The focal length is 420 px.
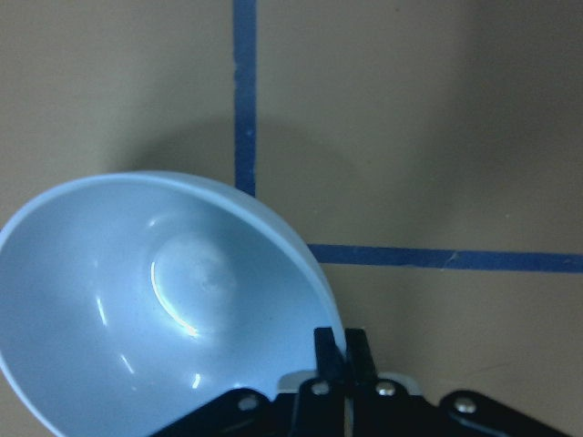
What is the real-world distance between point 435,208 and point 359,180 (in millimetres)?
39

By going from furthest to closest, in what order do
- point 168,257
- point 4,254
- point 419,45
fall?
point 168,257 → point 419,45 → point 4,254

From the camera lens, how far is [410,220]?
0.665 feet

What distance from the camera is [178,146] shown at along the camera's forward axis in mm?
198

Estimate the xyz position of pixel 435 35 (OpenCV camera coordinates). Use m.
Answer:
(0.058, -0.076, 0.174)

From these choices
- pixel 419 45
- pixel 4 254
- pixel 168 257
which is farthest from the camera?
pixel 168 257

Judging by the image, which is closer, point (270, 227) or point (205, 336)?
point (270, 227)

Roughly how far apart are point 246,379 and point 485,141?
156mm

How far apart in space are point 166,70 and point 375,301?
0.150m

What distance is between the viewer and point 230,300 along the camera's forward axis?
205 mm

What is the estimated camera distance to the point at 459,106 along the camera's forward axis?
0.183 metres

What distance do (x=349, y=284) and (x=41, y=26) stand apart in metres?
0.185

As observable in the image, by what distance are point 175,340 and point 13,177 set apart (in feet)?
0.377

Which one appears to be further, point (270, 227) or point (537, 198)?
point (537, 198)

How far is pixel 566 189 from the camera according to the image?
7.55 inches

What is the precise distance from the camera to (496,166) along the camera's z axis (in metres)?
0.191

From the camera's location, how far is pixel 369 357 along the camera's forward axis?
0.139 meters

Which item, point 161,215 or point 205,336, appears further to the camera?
point 205,336

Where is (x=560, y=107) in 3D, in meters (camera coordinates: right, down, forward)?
(0.114, -0.048, 0.180)

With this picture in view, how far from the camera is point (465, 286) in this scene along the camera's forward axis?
21.2 centimetres

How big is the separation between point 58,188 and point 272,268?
9.3cm

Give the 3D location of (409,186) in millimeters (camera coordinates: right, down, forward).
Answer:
(54, -16, 197)

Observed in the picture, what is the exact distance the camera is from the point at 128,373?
19.6 cm
